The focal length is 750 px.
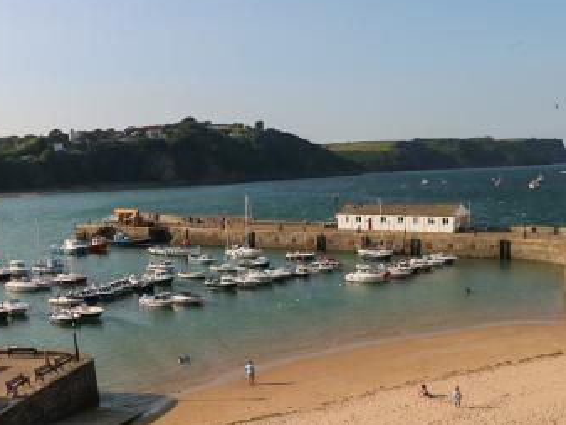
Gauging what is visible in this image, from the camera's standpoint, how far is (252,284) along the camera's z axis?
6302cm

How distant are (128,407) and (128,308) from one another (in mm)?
26156

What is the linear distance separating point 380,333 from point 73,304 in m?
23.1

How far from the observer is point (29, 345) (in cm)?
4586

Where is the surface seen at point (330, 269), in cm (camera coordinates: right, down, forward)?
(438, 543, 7052)

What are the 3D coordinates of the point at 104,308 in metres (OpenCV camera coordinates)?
(-13.53, 7.32, 56.60)

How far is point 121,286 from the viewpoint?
6178cm

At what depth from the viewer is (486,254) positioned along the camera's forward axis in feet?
244

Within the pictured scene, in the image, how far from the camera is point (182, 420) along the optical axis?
2906cm

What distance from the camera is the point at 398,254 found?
78.6 metres

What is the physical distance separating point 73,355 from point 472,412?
15846 mm

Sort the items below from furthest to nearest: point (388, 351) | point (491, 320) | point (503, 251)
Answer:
point (503, 251) → point (491, 320) → point (388, 351)

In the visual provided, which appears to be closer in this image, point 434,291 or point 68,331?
point 68,331

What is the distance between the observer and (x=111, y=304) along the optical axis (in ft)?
190

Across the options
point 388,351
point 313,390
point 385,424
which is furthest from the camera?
point 388,351

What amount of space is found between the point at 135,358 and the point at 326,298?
67.7ft

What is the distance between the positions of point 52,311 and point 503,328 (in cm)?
3164

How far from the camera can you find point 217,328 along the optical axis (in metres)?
48.1

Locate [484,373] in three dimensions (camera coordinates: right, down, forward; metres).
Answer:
(9.14, 7.36, 34.03)

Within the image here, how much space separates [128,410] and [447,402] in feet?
42.0

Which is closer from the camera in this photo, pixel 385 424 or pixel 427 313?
pixel 385 424

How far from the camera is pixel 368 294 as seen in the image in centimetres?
5870

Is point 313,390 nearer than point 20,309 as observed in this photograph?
Yes
